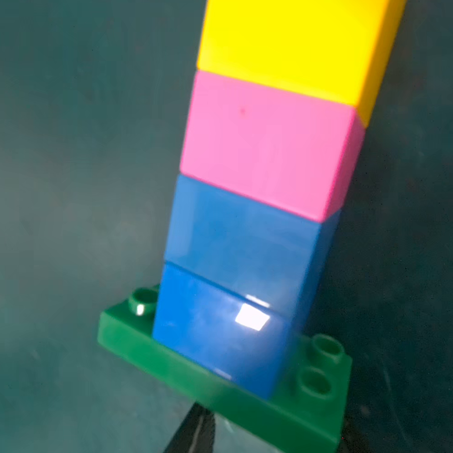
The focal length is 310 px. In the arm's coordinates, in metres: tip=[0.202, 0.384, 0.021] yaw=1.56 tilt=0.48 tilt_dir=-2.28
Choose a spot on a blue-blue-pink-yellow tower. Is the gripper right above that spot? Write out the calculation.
Blue-blue-pink-yellow tower: pixel (269, 149)
Spot straight below the gripper: (270, 396)
Offset right in the picture ≈ 0.010 m
Offset up in the picture ≈ 0.072 m
Picture right, in the arm's axes = (cos(yaw), sin(yaw)) = (cos(1.56), sin(1.56)) = (0.011, 1.000)
Picture up, in the arm's axes = (-sin(yaw), cos(yaw)) = (-1.000, 0.011)
Move = offset right × picture right + offset up × picture up = 0.010 × (0.011, 1.000) + 0.072 × (-1.000, 0.011) = (-0.072, 0.011) m
Target = tip + move = (0.202, 0.384) + (-0.072, 0.011) = (0.130, 0.395) m
Distance to move = √((-0.072)² + 0.011²) = 0.073 m
Lined up (within 0.02 m)? 0.073 ≥ 0.02, so no
